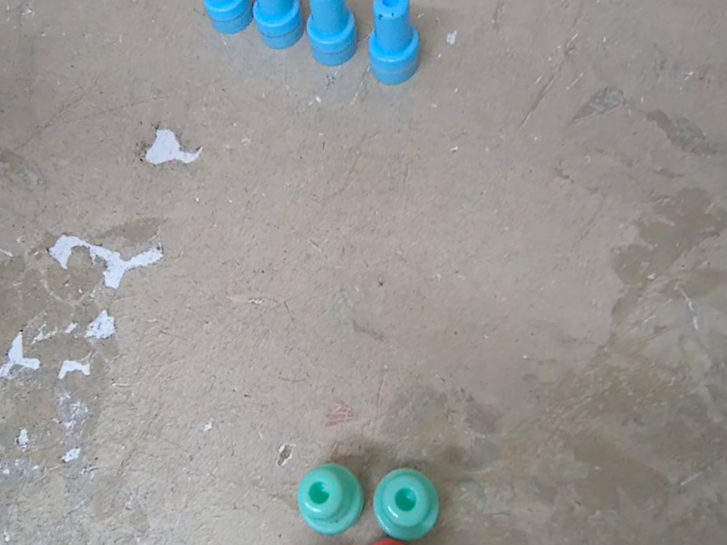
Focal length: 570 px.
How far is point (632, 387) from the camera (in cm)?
24.3
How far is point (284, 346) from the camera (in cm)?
26.8
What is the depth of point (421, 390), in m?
0.253
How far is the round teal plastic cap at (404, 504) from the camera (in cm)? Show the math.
Real size ≈ 2.3 cm
Endpoints: (374, 504), (438, 504)
Size in pixels = 438 - 374 = 64 px
Distance from the camera = focal length × real size / size in pixels = 570 × 2.3 / 64 = 20.5 cm
